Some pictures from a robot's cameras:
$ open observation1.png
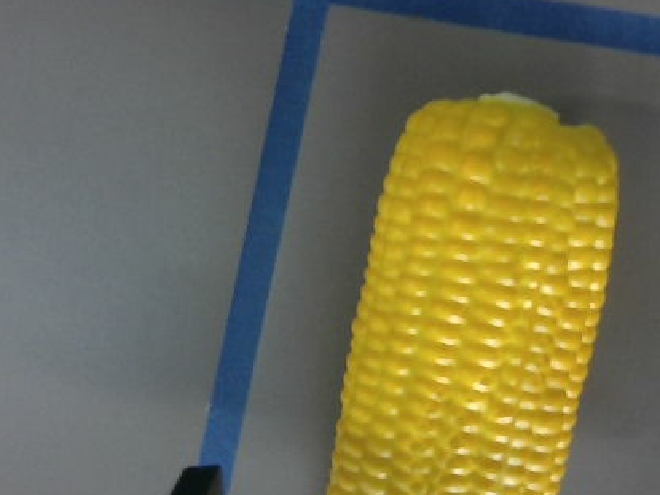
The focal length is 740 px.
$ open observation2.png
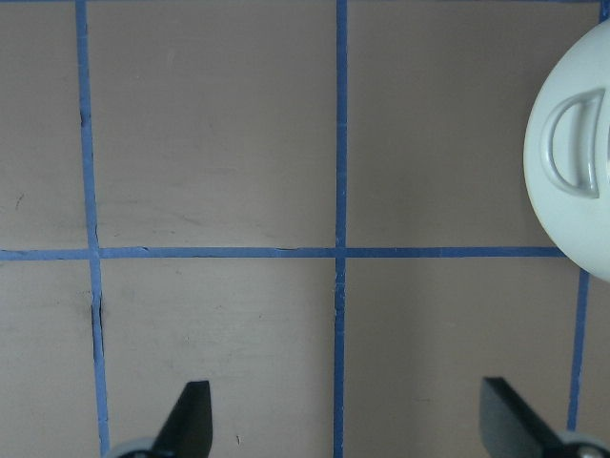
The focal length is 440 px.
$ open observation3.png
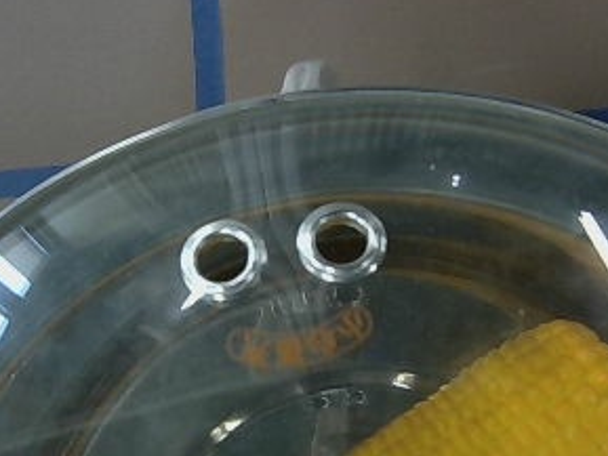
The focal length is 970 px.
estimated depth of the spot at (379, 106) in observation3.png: 219 mm
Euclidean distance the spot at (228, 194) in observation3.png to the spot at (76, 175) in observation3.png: 37 mm
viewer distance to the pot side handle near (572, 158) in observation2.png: 314 mm
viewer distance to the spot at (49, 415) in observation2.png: 446 mm
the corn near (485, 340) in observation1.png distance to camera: 143 mm
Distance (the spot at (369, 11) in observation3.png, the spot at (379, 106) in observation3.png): 130 mm
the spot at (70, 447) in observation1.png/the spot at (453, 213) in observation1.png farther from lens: The spot at (70, 447) in observation1.png
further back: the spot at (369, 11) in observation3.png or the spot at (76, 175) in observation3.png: The spot at (369, 11) in observation3.png
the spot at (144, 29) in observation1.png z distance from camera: 204 mm
